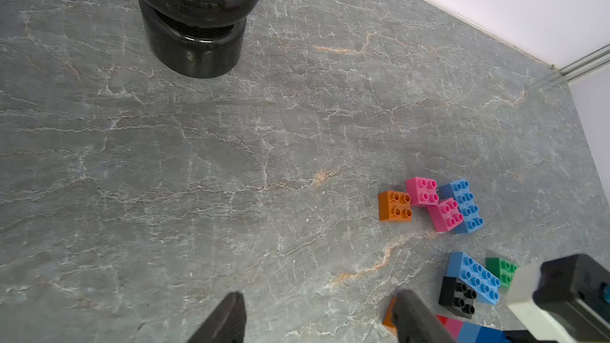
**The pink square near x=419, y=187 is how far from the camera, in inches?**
12.6 inches.

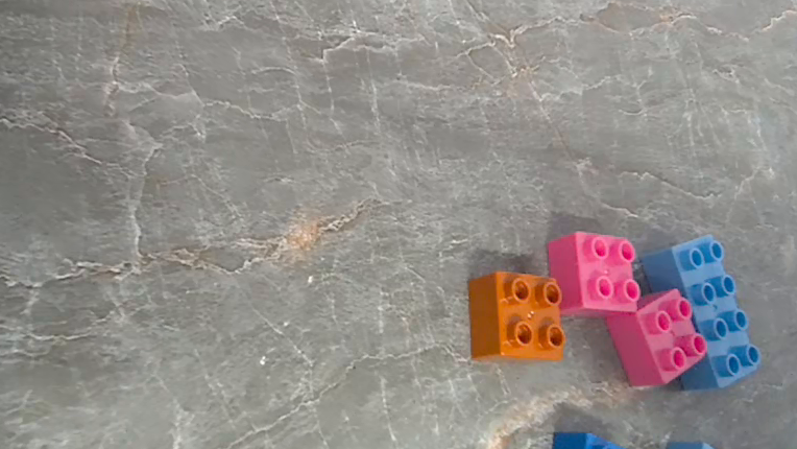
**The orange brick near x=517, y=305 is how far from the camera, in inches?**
11.3 inches.

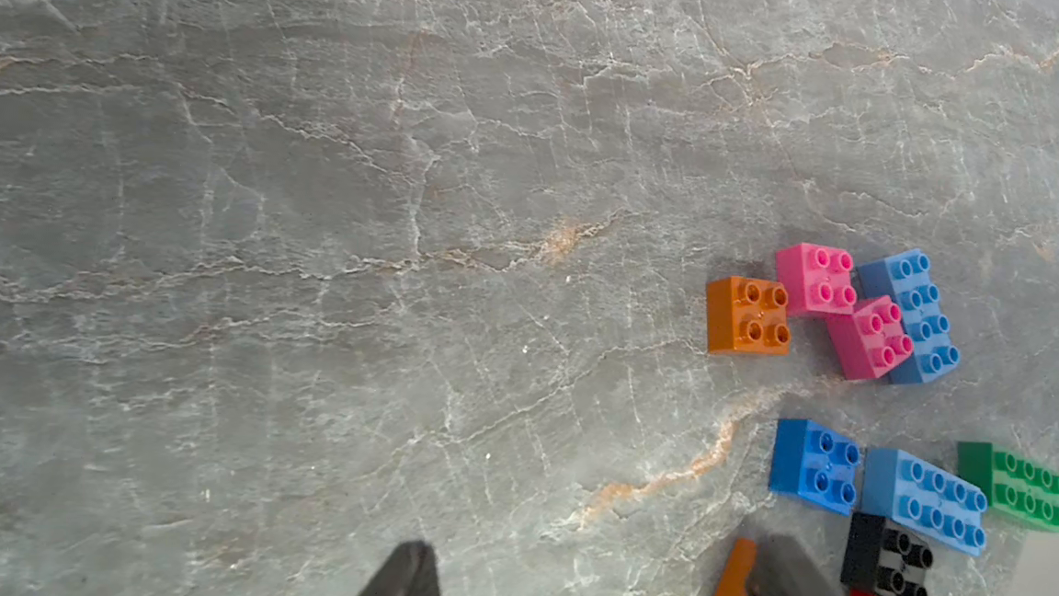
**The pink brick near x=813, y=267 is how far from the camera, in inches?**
12.1 inches.

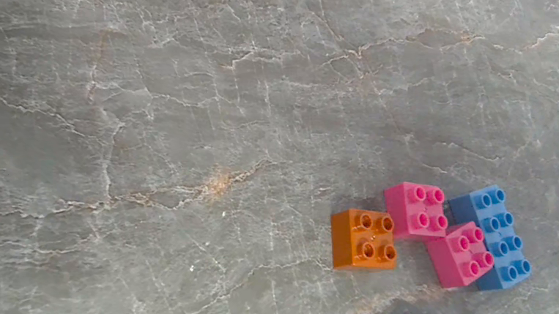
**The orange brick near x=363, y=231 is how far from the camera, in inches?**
11.7 inches.

